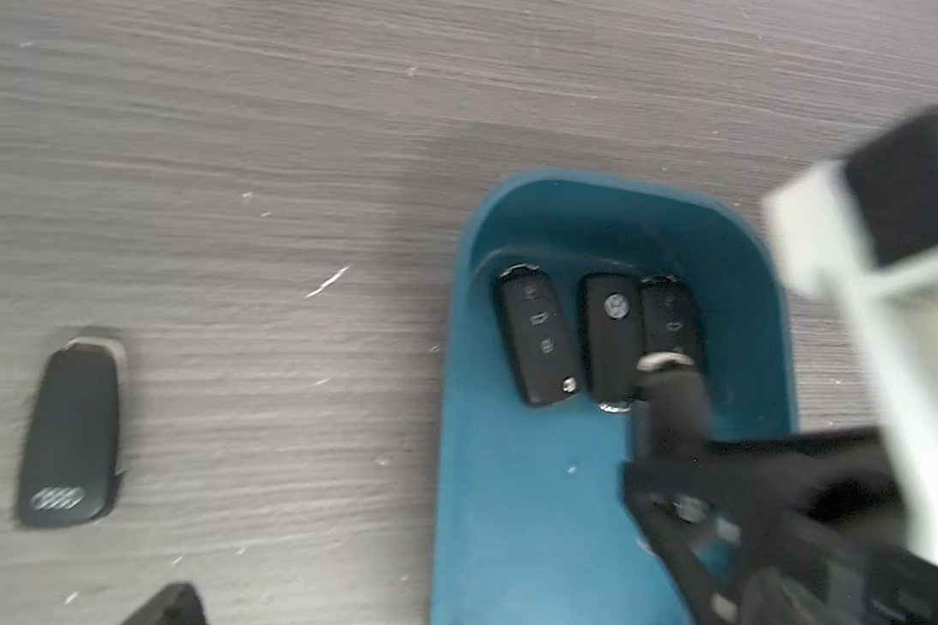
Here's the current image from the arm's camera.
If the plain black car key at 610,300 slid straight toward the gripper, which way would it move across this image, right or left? left
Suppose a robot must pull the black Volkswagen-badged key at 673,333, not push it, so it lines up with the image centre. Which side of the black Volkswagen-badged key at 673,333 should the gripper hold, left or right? left
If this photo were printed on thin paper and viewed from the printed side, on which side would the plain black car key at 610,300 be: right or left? right
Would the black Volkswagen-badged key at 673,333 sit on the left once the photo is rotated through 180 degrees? yes
